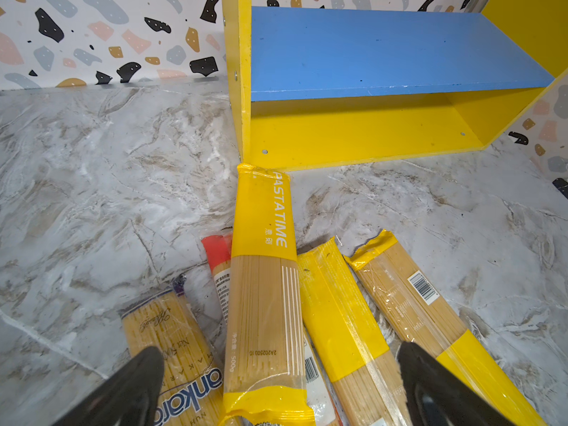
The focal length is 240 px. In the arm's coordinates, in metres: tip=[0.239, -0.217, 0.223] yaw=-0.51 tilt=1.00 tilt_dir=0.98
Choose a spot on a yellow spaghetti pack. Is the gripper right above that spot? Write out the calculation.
Yellow spaghetti pack: at (263, 395)
Spot straight below the gripper: (258, 371)
Gap right in the picture ≈ 0.006 m
Gap up in the picture ≈ -0.019 m
Picture right, in the arm's axes = (cos(yaw), sin(yaw)) = (cos(-0.51), sin(-0.51)) = (0.873, -0.488)
Picture up, in the arm's axes = (-sin(yaw), cos(yaw)) = (0.488, 0.873)
Move = gap right × picture right + gap up × picture up = 0.006 × (0.873, -0.488) + (-0.019) × (0.488, 0.873) = (-0.004, -0.020) m
Target = tip + move = (0.239, -0.217) + (-0.004, -0.020) = (0.235, -0.237) m
Length of the move = √((-0.004)² + (-0.020)²) = 0.02040 m
Lined up (within 0.02 m)? 0.02040 ≥ 0.02, so no
